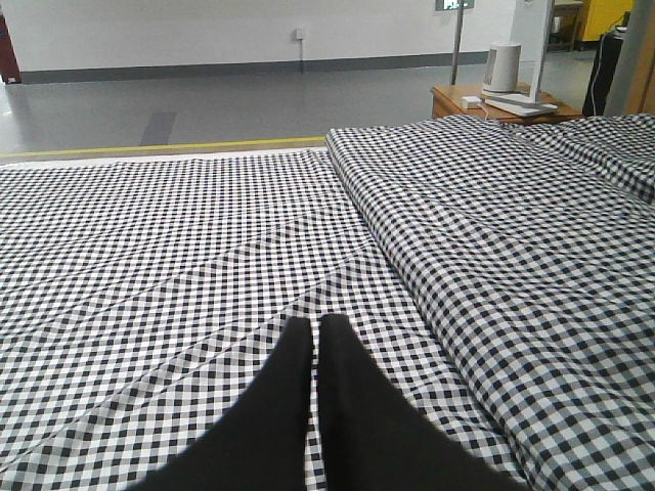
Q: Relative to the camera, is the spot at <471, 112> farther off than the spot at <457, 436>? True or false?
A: True
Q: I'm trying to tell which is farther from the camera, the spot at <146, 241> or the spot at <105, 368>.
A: The spot at <146, 241>
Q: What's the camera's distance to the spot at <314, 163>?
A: 140 cm
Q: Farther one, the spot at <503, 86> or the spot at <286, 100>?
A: The spot at <286, 100>
